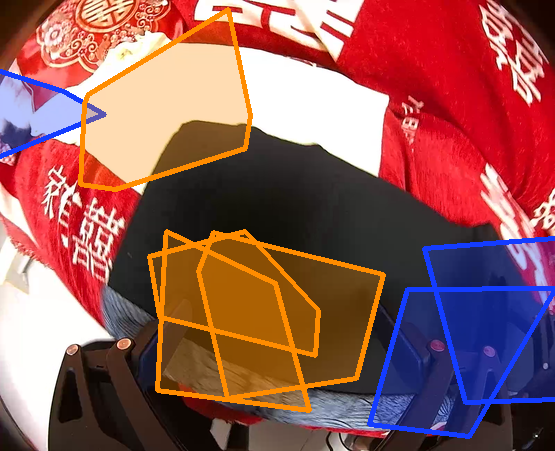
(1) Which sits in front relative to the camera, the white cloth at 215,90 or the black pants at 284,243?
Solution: the black pants
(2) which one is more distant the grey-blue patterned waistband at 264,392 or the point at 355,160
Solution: the point at 355,160
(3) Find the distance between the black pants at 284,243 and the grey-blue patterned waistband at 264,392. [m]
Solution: around 0.099 m
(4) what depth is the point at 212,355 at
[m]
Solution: around 0.113 m
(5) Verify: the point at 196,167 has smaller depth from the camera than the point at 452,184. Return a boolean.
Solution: true
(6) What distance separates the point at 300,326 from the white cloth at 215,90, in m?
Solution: around 0.262 m
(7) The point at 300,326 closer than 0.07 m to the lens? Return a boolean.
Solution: false
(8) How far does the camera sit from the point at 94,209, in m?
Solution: around 0.135 m
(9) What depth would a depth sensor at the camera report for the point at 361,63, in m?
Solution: around 0.275 m
